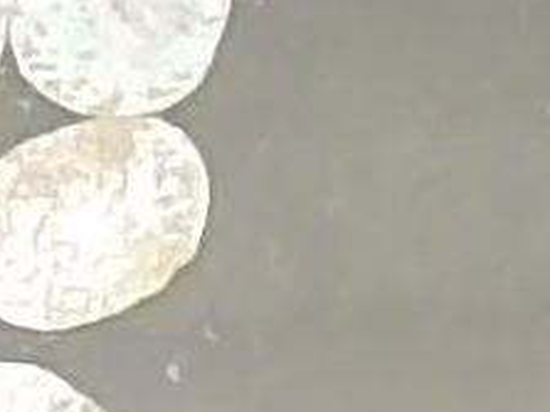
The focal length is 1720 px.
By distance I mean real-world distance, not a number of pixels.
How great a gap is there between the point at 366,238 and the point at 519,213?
0.053 meters

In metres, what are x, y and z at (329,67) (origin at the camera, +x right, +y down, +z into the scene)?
(0.020, -0.051, 0.627)

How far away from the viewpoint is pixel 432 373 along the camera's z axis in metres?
0.559

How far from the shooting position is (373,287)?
22.72 inches

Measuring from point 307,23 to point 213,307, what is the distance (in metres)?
0.124

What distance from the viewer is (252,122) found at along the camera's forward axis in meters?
0.616

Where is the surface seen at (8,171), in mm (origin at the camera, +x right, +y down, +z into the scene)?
(-95, -12, 614)

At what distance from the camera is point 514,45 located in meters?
0.629

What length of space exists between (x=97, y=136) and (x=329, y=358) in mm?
124

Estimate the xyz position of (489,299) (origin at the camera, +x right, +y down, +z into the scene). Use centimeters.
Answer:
(7.2, 3.1, 57.2)

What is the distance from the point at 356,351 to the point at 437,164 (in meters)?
0.079

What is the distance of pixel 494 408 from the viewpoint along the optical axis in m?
0.551

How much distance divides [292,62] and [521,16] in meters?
0.088

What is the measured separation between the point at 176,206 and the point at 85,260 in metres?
0.037

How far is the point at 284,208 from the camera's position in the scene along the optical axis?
0.596 meters

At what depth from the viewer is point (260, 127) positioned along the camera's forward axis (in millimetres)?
615

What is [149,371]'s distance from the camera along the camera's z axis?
22.17 inches

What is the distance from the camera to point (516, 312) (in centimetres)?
56.8
